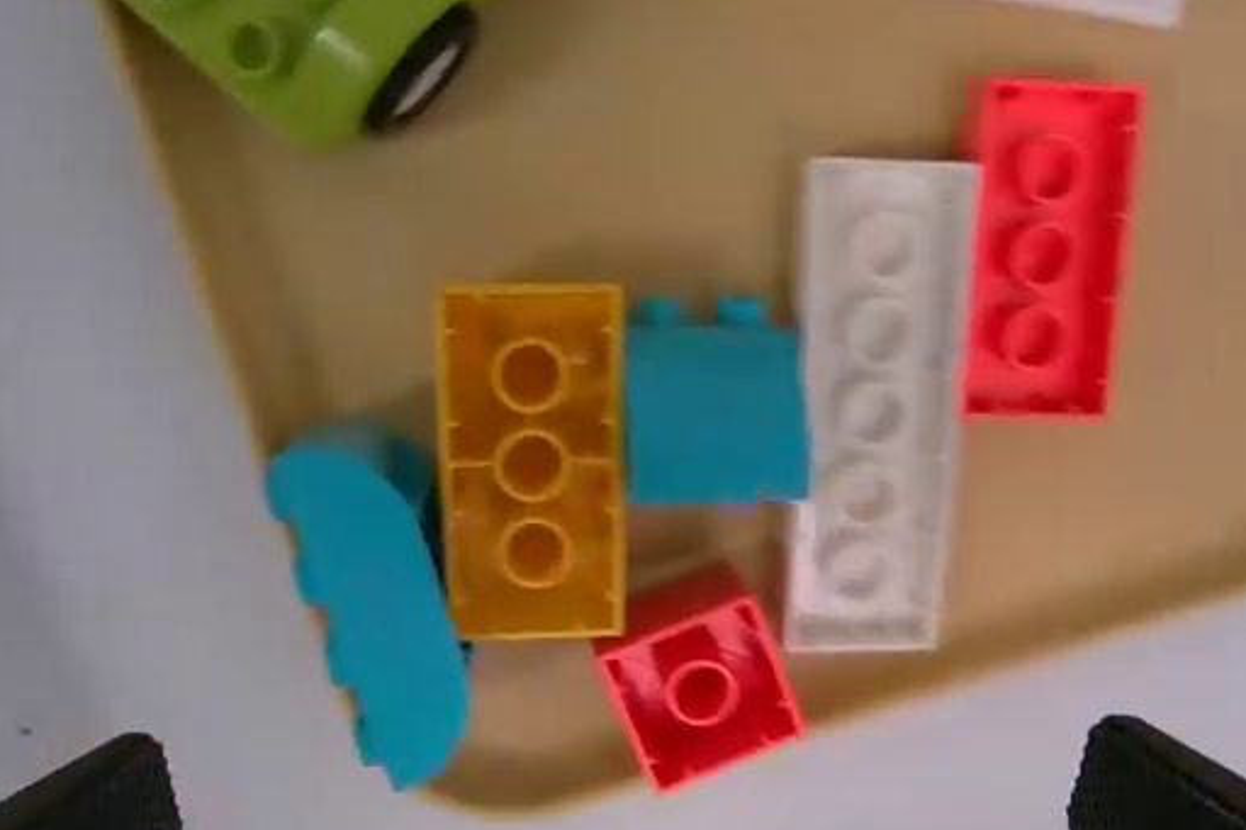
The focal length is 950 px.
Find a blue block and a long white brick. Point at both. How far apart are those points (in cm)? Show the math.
Blue block: at (716, 415), depth ≈ 16.5 cm
Long white brick: at (874, 402), depth ≈ 18.5 cm
Difference in the image plane ≈ 3.3 cm
Depth difference = 18.5 - 16.5 = 2.0 cm
Total distance = √(difference in the image plane² + depth difference²) = √(3.3² + 2.0²) = 3.9 cm
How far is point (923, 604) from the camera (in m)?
0.194
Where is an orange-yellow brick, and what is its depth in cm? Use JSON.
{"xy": [468, 356], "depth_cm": 16.9}
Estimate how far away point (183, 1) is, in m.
0.149
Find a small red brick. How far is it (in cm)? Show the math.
Pixel: (699, 682)
Opposite edges: (657, 590), (734, 763)
Span in pixels = √((734 - 657)² + (763 - 590)²) = 189 px
Physical span ≈ 3.7 cm
Depth = focal length × physical span / span in pixels = 950 × 3.7 / 189 = 18.6 cm
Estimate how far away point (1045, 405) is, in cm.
19.1
